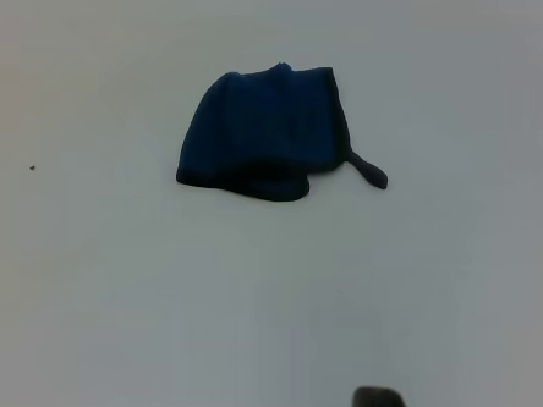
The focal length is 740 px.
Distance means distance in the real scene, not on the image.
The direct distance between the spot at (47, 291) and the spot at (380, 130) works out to 12 inches.
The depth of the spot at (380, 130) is 24 inches.
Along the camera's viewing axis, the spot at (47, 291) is 21 inches out.
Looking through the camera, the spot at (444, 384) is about 19 inches away.
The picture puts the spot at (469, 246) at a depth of 22 inches.
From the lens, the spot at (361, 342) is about 20 inches away.
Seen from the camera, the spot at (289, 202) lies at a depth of 23 inches.
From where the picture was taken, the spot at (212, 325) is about 20 inches away.
